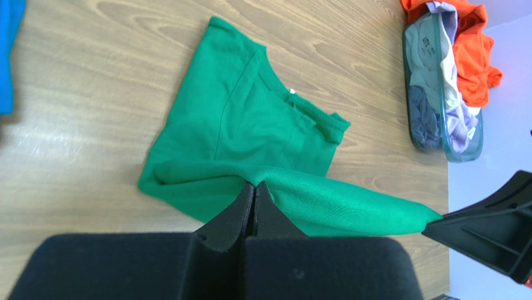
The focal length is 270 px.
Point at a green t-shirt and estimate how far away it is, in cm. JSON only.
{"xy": [246, 133], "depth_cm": 34.0}
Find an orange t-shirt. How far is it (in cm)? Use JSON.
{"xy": [479, 76], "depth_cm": 64.3}
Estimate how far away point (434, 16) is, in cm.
55.3
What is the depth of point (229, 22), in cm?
34.4
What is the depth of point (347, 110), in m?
0.483
